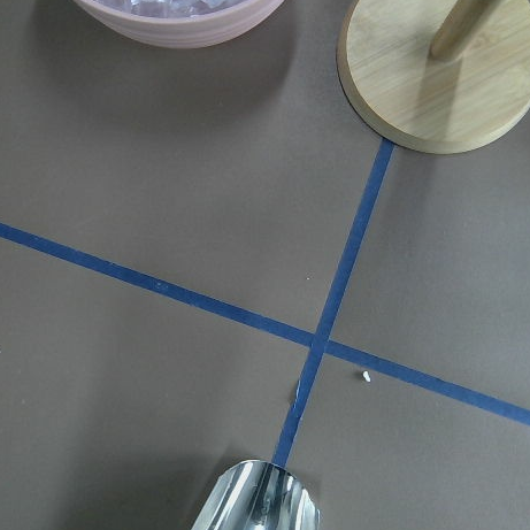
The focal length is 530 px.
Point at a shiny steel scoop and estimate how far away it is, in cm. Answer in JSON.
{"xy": [259, 505], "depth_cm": 35.4}
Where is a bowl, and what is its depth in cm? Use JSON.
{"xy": [194, 31], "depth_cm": 32.7}
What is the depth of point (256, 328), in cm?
38.1
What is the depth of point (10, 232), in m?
0.394
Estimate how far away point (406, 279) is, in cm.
38.2
